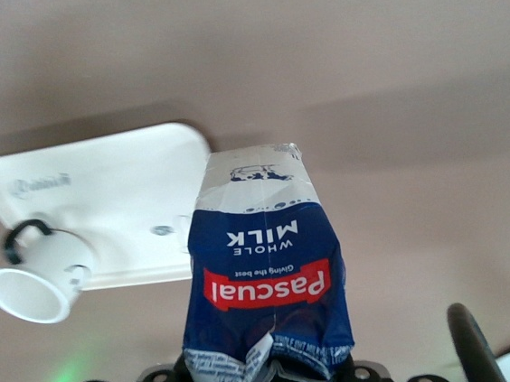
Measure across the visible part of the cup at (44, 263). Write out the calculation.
True size ≈ 11.9 cm
Opposite edges: (22, 318), (59, 230)
Apparent size = √((59 - 22)² + (318 - 230)²) = 95 px
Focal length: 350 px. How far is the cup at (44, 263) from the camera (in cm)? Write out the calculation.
Distance from the camera = focal length · true size / apparent size = 350 · 11.9 / 95 = 43.8 cm
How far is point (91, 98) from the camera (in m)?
0.373
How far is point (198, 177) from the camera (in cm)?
41.3
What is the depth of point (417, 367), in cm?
60.7
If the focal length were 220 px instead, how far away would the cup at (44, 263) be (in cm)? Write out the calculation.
Distance from the camera = focal length · true size / apparent size = 220 · 11.9 / 95 = 27.6 cm
